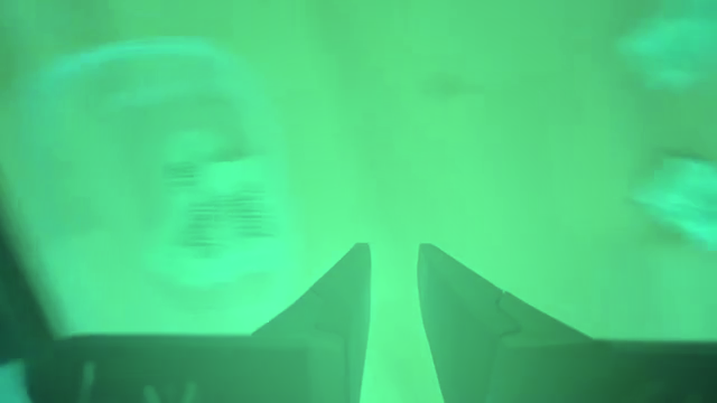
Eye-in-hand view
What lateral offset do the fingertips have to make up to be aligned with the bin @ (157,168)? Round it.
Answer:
Left 11 centimetres.
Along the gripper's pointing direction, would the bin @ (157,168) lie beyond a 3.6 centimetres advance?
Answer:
Yes.
